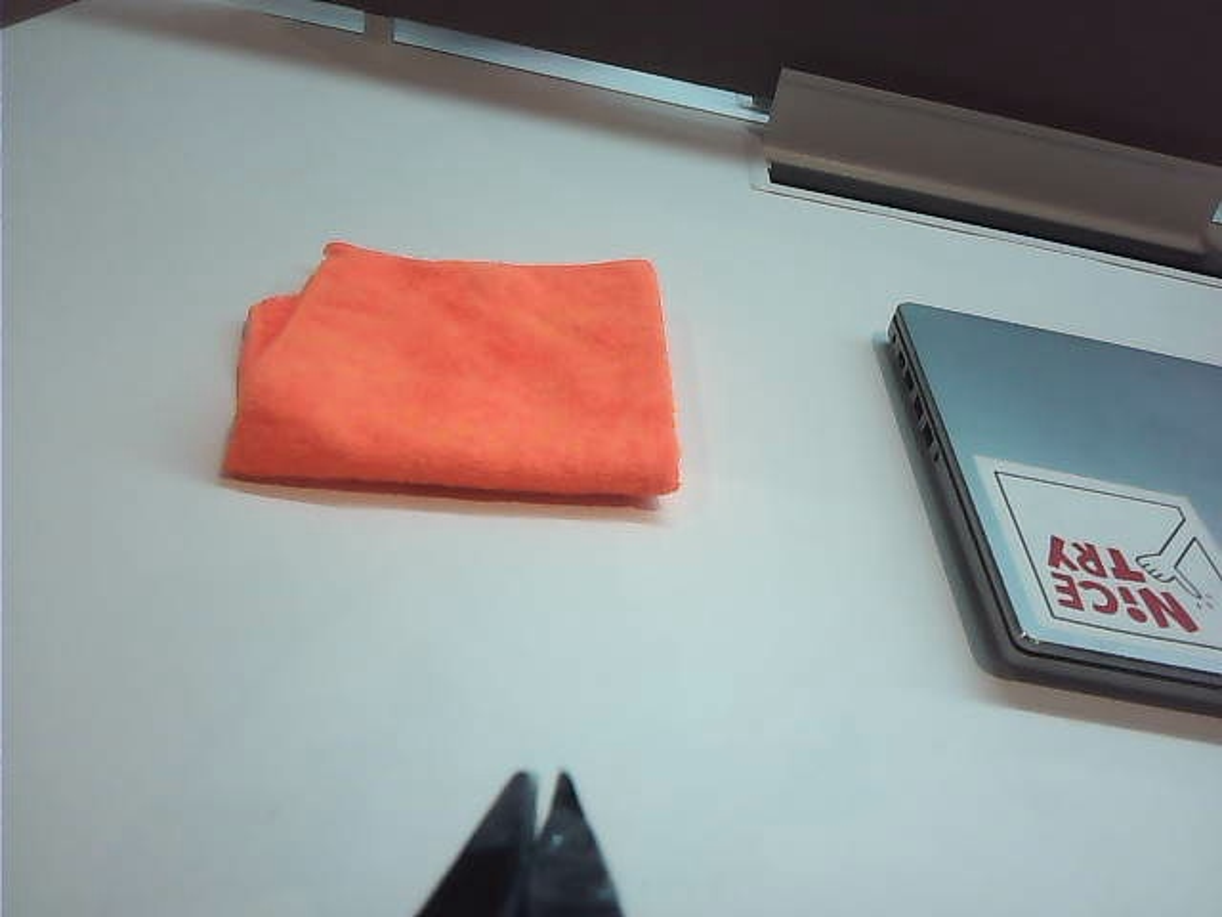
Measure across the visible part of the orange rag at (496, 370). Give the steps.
Physical span ~ 16.4 cm
Endpoints: (241, 358), (668, 379)
Apparent span = sqrt((668 - 241)**2 + (379 - 358)**2) = 428 px
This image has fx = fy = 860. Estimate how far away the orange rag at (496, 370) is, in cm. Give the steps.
Depth = focal length * physical span / apparent span = 860 * 16.4 / 428 = 33.0 cm
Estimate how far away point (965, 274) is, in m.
0.56
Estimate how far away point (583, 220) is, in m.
0.51
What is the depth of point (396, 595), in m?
0.27
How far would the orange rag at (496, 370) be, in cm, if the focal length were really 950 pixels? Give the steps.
Depth = focal length * physical span / apparent span = 950 * 16.4 / 428 = 36.4 cm
